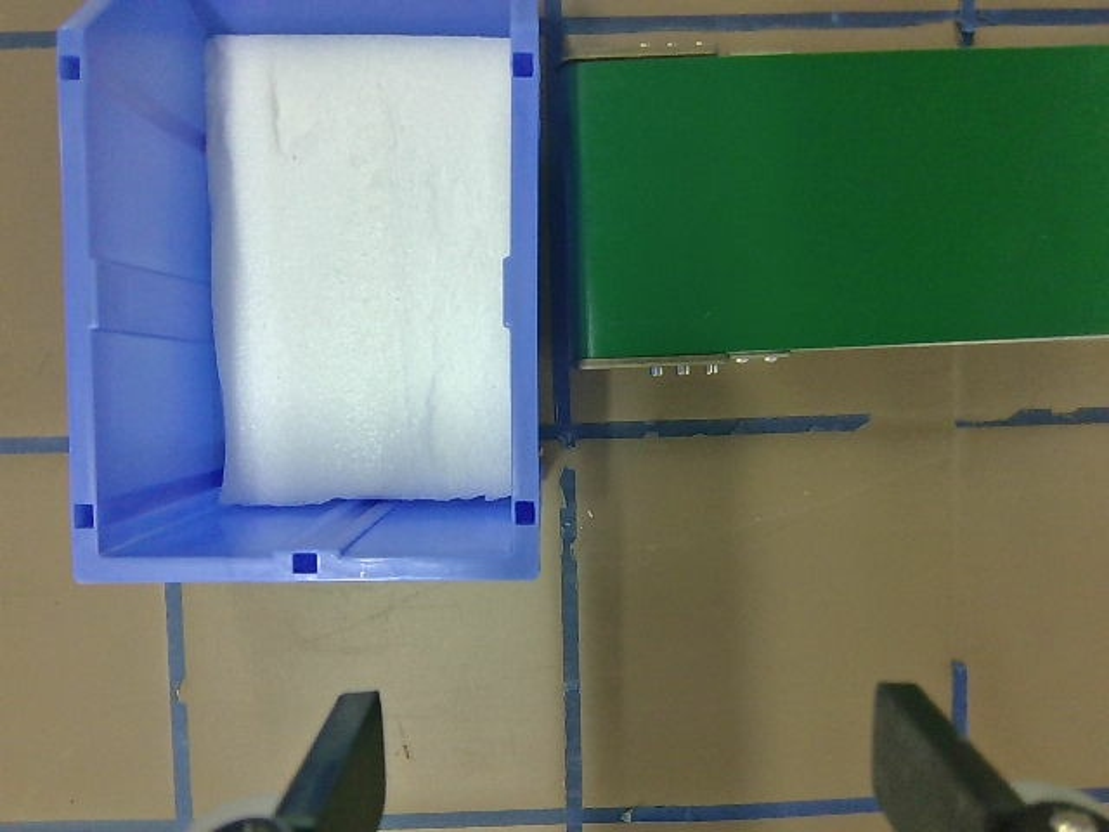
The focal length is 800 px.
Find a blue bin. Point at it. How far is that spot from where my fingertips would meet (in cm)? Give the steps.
Where the fingertips would meet: at (621, 707), depth ~ 16.0 cm
Blue bin: at (151, 520), depth ~ 38.8 cm
Ahead = object depth - fingertip depth = 38.8 - 16.0 = 22.8 cm
Right of the fingertips ~ -20.9 cm
Down from the fingertips ~ -0.8 cm
Straight-line distance = sqrt(ahead**2 + right**2 + down**2) = sqrt(22.8**2 + (-20.9)**2 + (-0.8)**2) = 30.9 cm
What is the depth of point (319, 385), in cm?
44.5
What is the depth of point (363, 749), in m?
0.132
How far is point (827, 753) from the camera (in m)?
0.497
